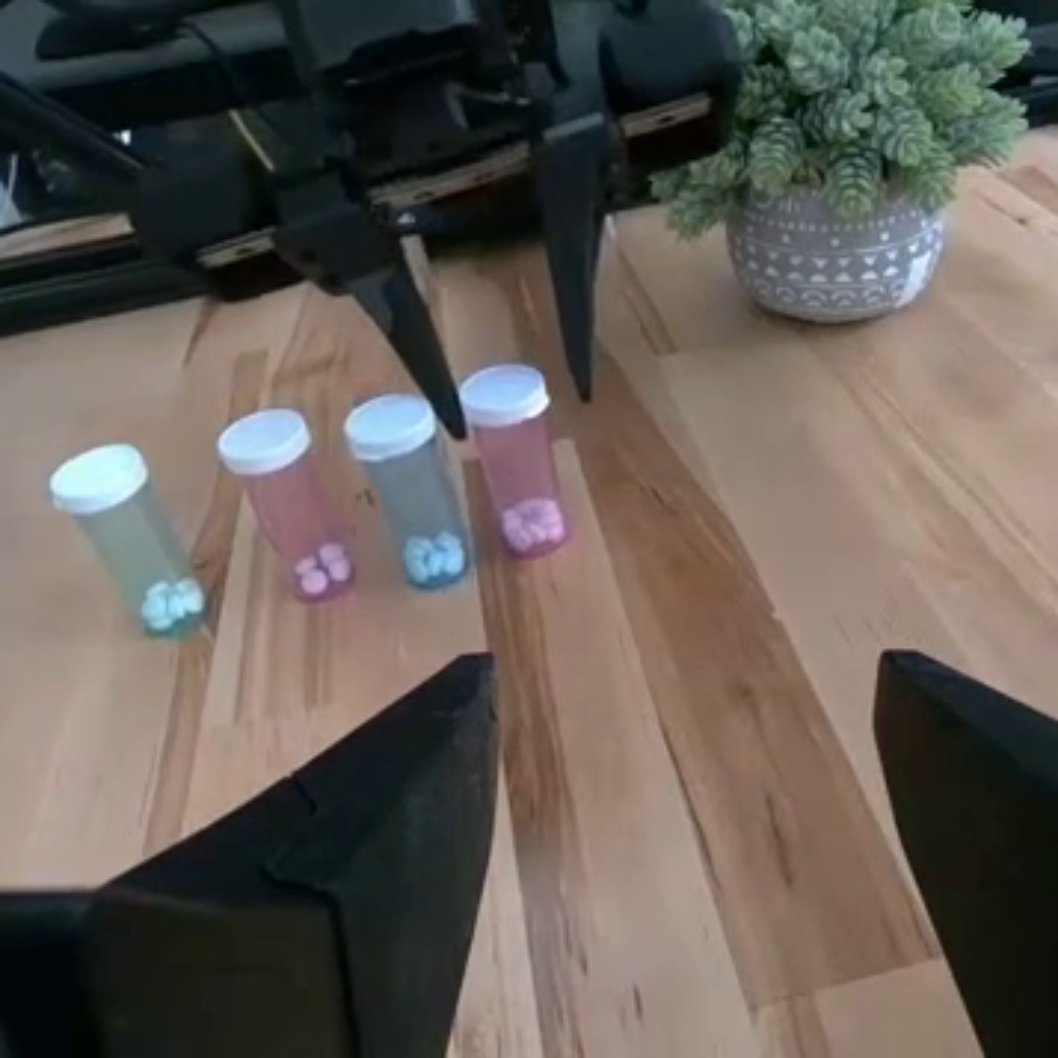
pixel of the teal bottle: (131, 537)
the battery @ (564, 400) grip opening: Battery not visible.
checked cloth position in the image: Not visible.
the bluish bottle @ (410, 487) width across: 0.9 inches.
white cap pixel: (505, 395)
